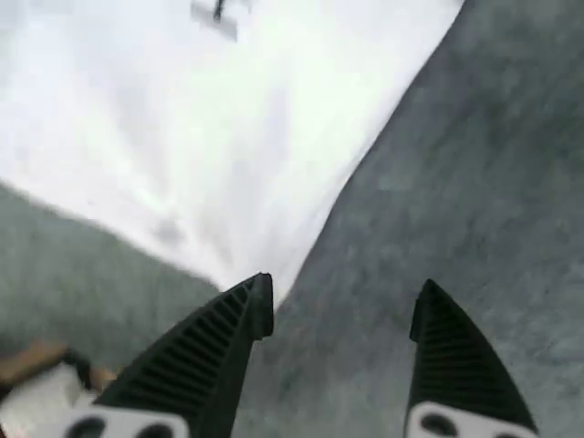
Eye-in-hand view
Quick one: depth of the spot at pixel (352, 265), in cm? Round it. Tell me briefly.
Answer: 21 cm.
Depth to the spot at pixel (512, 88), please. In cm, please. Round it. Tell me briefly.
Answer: The camera is 17 cm from the spot at pixel (512, 88).
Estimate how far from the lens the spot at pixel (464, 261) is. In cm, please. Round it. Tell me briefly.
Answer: About 21 cm.
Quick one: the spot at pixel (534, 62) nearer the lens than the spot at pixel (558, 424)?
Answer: Yes
